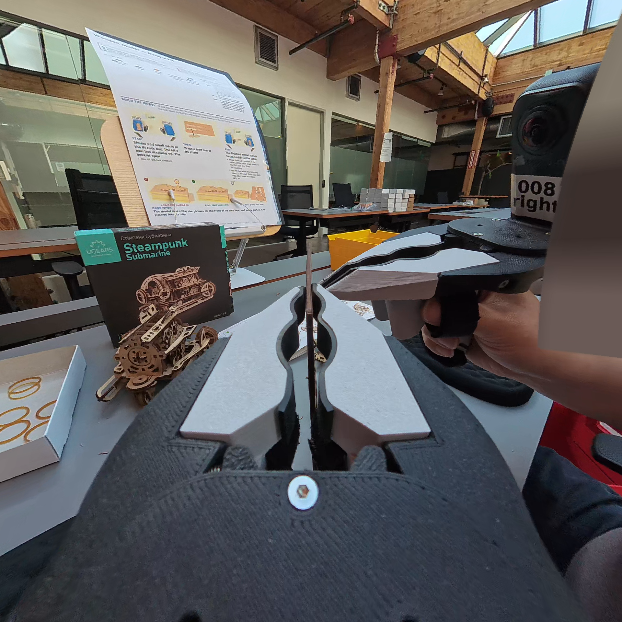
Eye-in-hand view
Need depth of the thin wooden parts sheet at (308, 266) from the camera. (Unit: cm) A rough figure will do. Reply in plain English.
The camera sees the thin wooden parts sheet at (308, 266) at a depth of 19 cm.
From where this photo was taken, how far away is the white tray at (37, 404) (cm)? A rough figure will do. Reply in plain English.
Looking through the camera, the white tray at (37, 404) is about 30 cm away.
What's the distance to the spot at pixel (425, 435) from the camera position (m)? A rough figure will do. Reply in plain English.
In camera coordinates, the spot at pixel (425, 435) has a depth of 0.06 m.
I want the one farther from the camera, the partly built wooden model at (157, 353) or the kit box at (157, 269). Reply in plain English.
Of the two, the partly built wooden model at (157, 353) and the kit box at (157, 269), the farther is the kit box.
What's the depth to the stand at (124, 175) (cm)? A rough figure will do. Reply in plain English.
Measured from the camera, the stand at (124, 175) is 47 cm away.
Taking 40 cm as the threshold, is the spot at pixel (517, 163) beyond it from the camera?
Nope.
